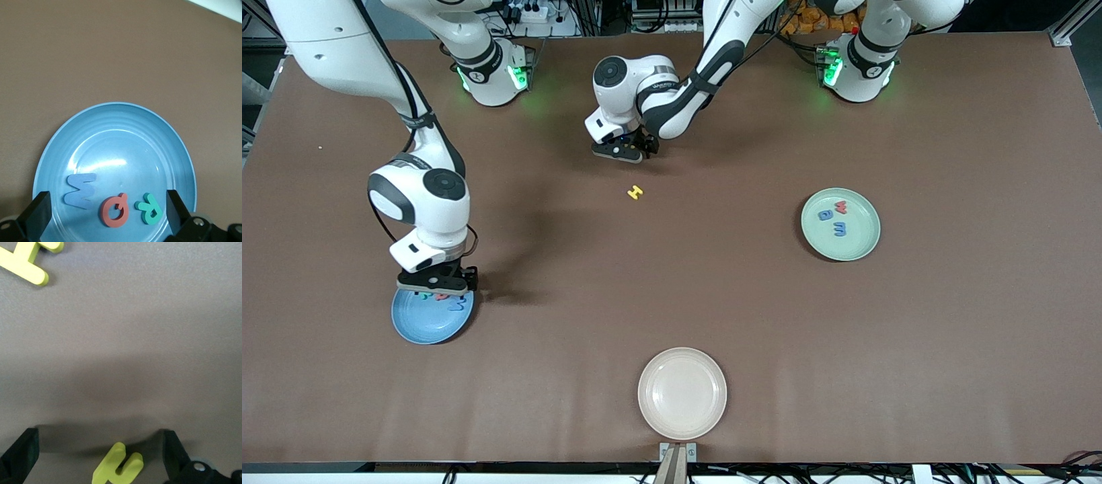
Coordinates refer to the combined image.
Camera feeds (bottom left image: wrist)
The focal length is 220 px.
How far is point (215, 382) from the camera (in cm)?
13.4
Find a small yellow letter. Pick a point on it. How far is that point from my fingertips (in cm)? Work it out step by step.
Where the fingertips would meet: pixel (101, 441), depth ≈ 16.4 cm
Small yellow letter: pixel (115, 466), depth ≈ 13.9 cm
Forward = object depth − fingertip depth = 13.9 − 16.4 = -2.5 cm
Right of the fingertips ≈ 1.1 cm
Down from the fingertips ≈ 0.7 cm
Total distance = √(forward² + right² + down²) = √((-2.5)² + 1.1² + 0.7²) = 2.8 cm
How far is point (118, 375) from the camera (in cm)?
13.4
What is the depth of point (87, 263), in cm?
12.0
